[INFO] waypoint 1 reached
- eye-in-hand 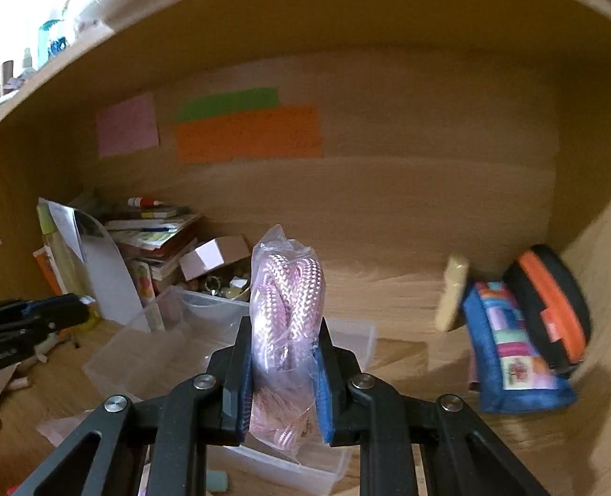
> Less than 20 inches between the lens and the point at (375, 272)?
yes
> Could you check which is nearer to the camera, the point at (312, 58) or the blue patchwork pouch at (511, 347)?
the blue patchwork pouch at (511, 347)
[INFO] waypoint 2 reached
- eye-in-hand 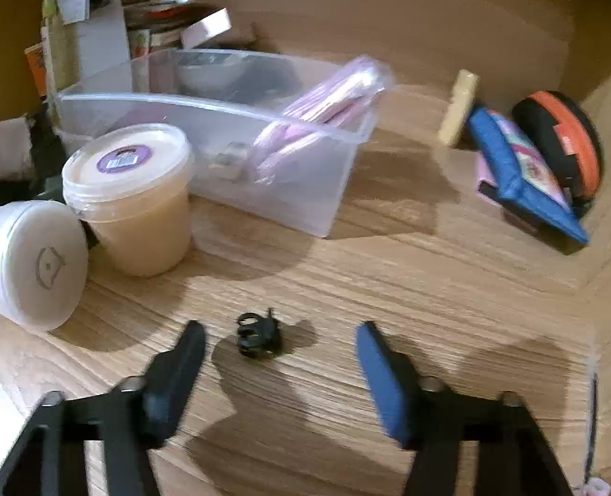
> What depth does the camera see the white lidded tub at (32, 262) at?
roughly 3.3 inches
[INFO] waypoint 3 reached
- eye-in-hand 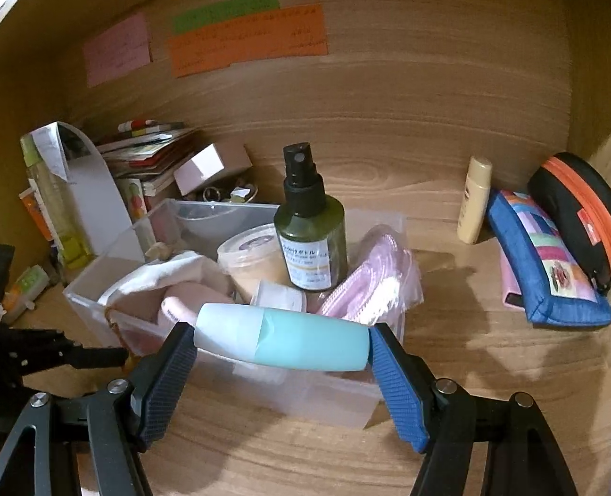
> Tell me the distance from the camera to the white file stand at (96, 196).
roughly 11.8 inches
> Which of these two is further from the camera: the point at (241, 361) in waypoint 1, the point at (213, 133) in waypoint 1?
the point at (213, 133) in waypoint 1
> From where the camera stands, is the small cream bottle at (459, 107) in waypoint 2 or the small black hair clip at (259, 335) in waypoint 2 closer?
the small black hair clip
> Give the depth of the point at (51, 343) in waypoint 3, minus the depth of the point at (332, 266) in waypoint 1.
-9.6 inches
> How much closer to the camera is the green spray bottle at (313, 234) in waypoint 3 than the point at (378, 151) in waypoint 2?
4.8 inches
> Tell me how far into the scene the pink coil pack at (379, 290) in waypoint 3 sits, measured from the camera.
roughly 5.8 inches
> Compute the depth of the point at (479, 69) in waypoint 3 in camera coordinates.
roughly 9.4 inches
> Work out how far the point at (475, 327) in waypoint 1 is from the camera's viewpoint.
roughly 11.0 inches
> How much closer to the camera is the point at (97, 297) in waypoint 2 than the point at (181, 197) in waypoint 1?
11.0 inches
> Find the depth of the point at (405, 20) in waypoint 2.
roughly 10.5 inches
